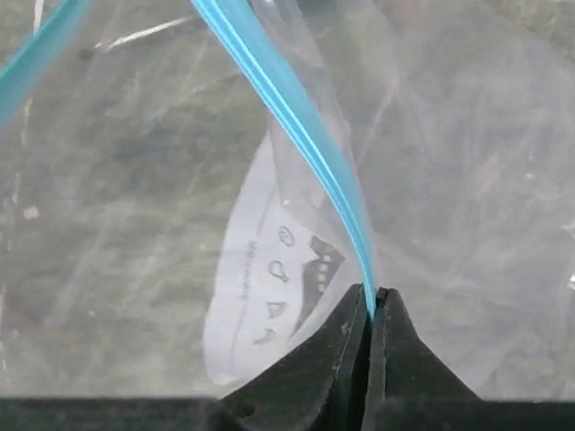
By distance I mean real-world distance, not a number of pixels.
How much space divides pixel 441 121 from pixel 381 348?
269mm

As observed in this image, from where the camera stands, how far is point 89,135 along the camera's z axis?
342 mm

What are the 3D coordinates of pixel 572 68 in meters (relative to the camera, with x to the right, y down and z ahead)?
(0.177, -0.092, 0.351)

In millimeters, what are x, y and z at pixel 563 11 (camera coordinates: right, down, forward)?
(174, -130, 357)

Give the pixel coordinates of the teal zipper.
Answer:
(255, 46)

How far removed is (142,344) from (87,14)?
0.182m

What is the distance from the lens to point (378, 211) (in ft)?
1.101

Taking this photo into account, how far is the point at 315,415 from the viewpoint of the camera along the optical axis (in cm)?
7.0

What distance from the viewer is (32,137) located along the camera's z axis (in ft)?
1.122

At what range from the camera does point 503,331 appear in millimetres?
324

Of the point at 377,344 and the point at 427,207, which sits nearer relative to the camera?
the point at 377,344

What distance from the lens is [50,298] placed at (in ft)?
1.076

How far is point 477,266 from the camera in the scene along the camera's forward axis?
0.330 meters

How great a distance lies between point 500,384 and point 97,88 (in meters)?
0.274

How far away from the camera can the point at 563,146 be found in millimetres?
342

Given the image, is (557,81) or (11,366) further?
(557,81)

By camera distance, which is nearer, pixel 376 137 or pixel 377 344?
pixel 377 344

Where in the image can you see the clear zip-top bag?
(463, 129)

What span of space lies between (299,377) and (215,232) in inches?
9.82
